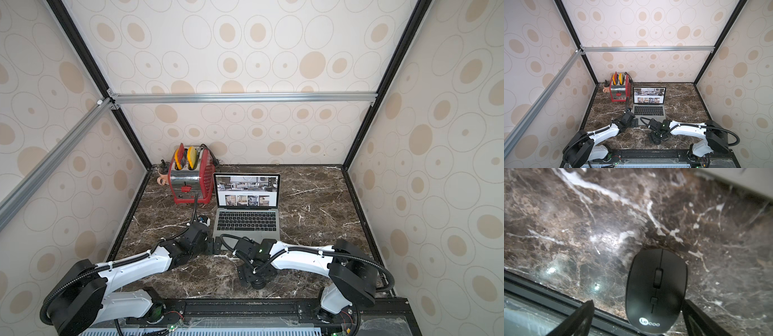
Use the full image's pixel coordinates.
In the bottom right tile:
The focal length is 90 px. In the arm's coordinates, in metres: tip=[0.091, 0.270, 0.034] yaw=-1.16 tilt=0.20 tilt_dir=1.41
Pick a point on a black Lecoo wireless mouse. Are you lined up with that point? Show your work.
Black Lecoo wireless mouse: pixel (655, 292)
Where the gripper would land: (638, 305)
Error right in the image: about 0.015 m
Error up in the image: about 0.017 m
Image right, in the arm's axes = (cos(yaw), sin(yaw)) = (cos(-1.16), sin(-1.16)) = (0.399, -0.917)
Image up, in the arm's axes = (-sin(yaw), cos(yaw)) = (0.917, 0.399)
Move = error right * image right + error up * image up = 0.015 * (0.399, -0.917) + 0.017 * (0.917, 0.399) = (0.022, -0.007) m
New position = tip + move = (0.091, 0.270) + (0.022, -0.007) = (0.113, 0.263) m
Distance to move = sqrt(0.022^2 + (-0.007)^2) = 0.023 m
Lined up (within 0.02 m)? 0.023 >= 0.02, so no
